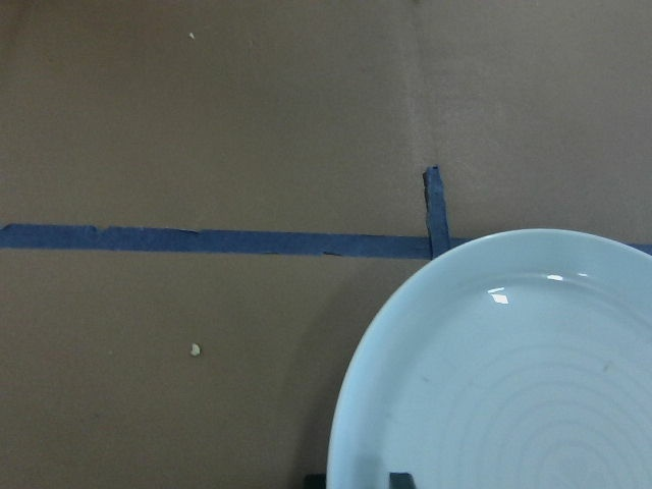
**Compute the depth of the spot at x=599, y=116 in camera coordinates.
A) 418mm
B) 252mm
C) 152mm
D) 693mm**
B

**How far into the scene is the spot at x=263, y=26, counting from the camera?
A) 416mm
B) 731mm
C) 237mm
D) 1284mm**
C

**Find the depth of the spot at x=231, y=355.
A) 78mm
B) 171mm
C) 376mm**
B

